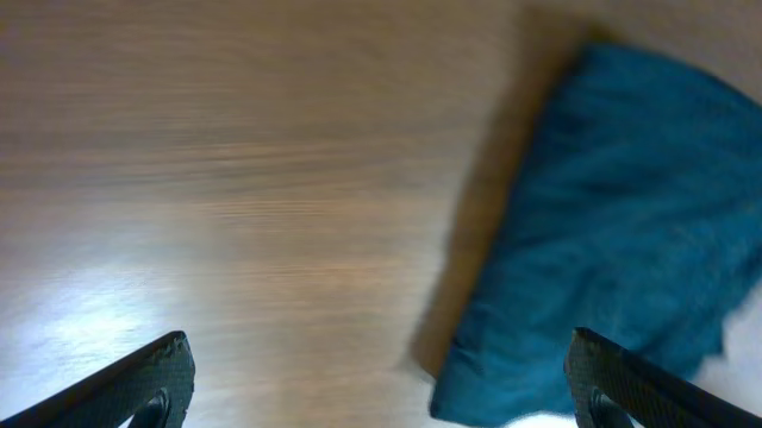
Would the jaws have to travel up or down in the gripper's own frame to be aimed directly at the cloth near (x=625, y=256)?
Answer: down
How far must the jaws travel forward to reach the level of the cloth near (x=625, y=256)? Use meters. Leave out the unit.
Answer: 0.160
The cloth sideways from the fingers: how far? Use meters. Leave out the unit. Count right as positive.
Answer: 0.173
